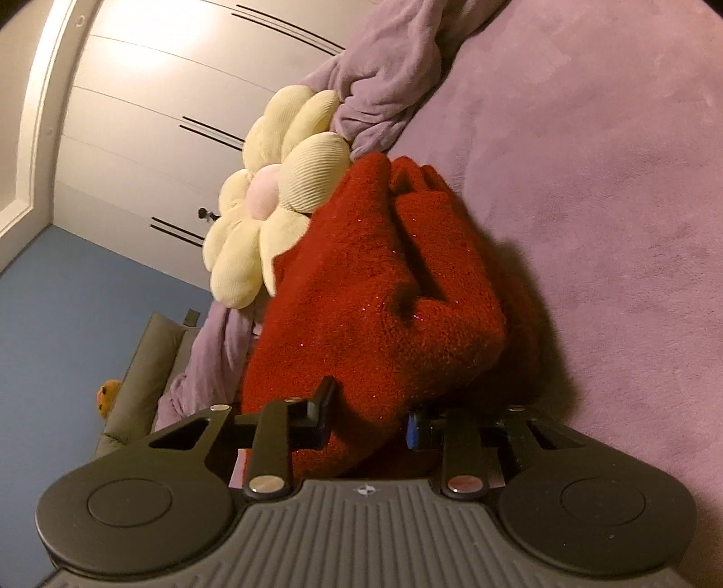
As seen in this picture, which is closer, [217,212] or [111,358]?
[111,358]

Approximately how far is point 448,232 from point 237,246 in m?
0.64

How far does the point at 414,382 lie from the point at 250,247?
2.103 feet

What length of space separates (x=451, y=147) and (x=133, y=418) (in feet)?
5.68

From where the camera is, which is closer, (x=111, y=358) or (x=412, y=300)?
(x=412, y=300)

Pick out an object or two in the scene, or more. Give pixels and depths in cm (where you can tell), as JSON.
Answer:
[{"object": "grey sofa", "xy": [140, 376], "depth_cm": 147.0}, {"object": "sweater", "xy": [375, 290]}, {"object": "white wardrobe", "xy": [149, 113], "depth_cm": 155.7}]

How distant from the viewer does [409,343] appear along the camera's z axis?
0.10 meters

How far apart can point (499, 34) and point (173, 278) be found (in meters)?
2.68

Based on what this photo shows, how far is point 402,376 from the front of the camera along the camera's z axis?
0.322 ft

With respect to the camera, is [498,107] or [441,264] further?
[498,107]

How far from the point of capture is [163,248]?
2198 mm

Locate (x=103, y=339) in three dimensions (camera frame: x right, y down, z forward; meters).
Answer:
(-1.690, 0.215, 1.675)

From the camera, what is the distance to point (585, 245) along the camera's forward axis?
5.04 inches

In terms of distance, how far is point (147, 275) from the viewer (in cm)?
220.5

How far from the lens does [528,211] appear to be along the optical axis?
17.1cm

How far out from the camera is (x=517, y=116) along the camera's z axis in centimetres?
20.2

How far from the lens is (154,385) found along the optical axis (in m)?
1.49

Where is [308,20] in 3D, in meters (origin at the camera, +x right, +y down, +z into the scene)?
(-0.326, -1.584, 1.352)
